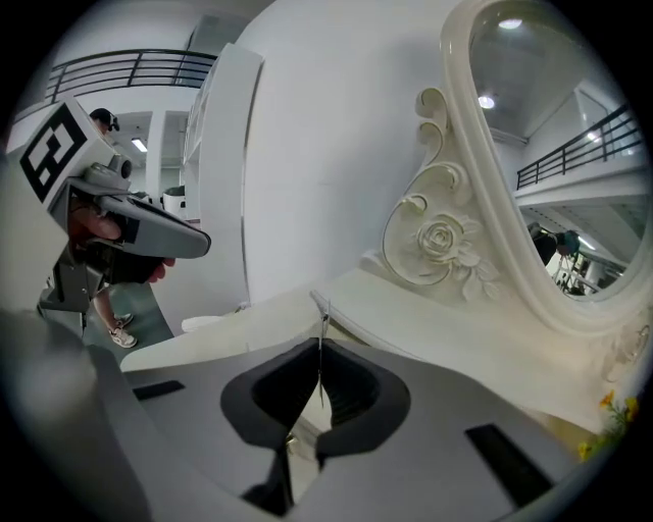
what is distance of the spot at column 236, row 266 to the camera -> It's 936mm away.
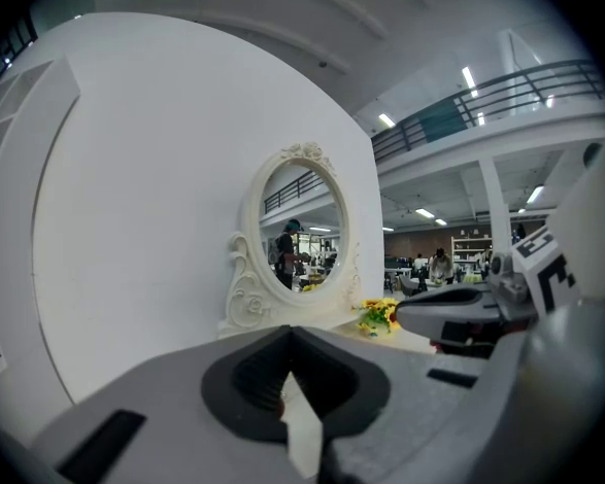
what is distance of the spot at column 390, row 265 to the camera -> It's 5400mm away.
